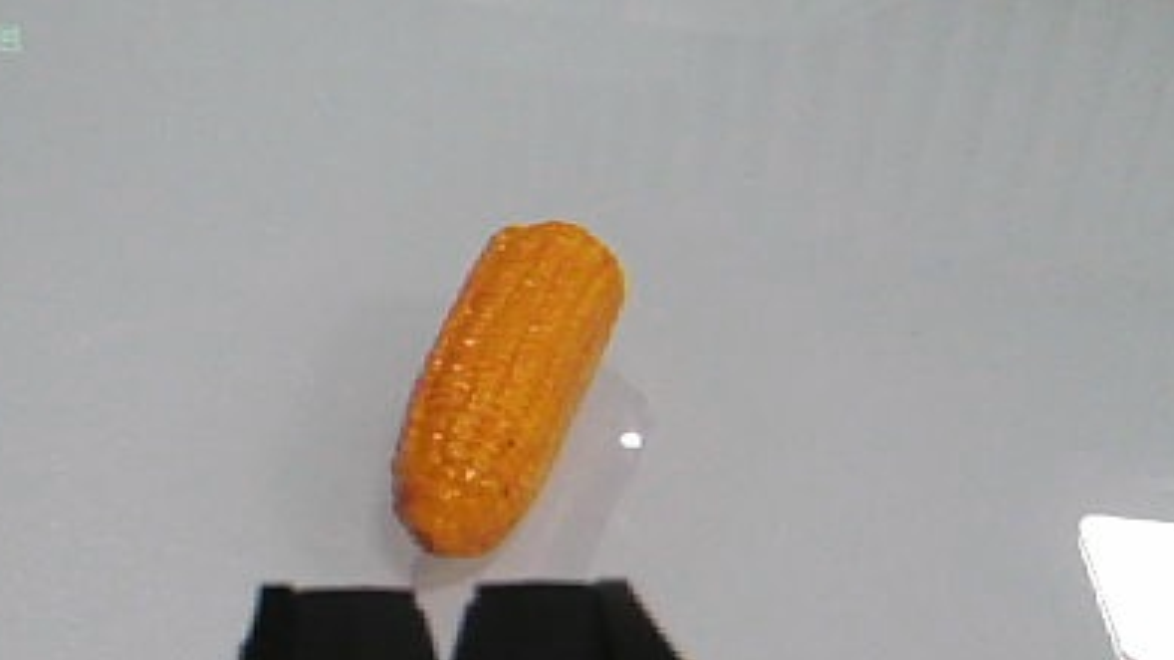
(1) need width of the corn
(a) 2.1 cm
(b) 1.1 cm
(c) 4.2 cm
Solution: c
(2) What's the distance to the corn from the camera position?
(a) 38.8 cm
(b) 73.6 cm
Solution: a
